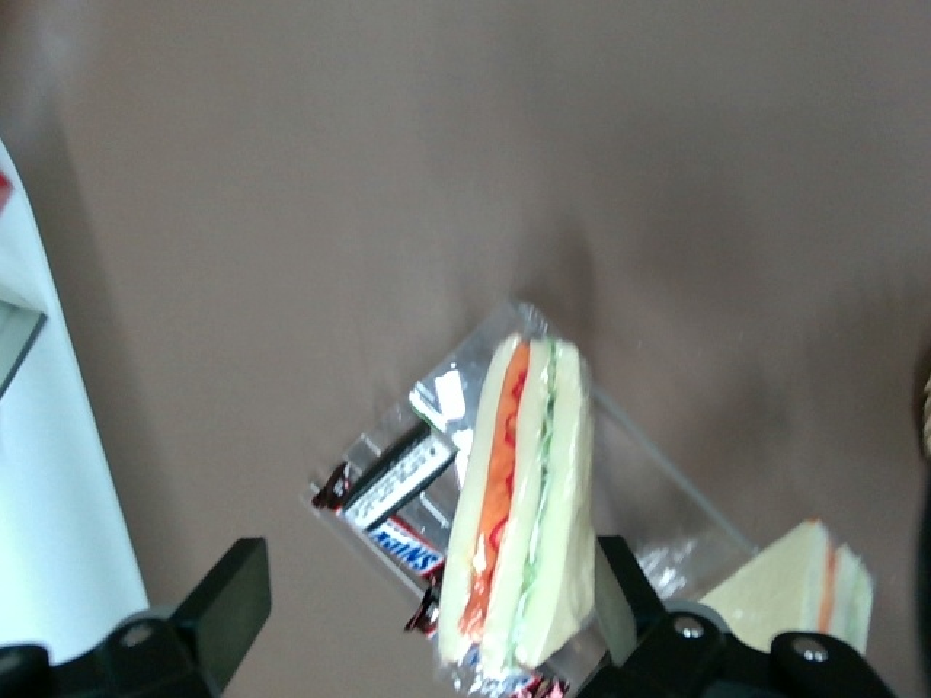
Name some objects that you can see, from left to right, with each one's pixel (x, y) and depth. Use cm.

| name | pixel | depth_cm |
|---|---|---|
| clear plastic bag | [393, 496] | 33.1 |
| snickers chocolate bar | [415, 461] | 32.7 |
| wrapped sandwich | [517, 586] | 22.8 |
| wrapped sandwich | [803, 580] | 27.4 |

